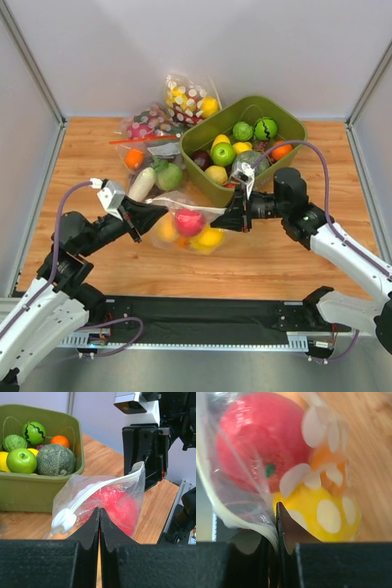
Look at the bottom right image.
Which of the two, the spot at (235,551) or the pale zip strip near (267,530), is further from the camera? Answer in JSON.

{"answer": "pale zip strip near (267,530)"}

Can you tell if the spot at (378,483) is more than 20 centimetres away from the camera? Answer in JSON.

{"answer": true}

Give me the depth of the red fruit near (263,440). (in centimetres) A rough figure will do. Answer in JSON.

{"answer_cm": 14}

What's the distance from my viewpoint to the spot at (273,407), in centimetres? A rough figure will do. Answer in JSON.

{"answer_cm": 14}

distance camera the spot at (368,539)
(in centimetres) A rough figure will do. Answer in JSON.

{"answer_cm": 33}

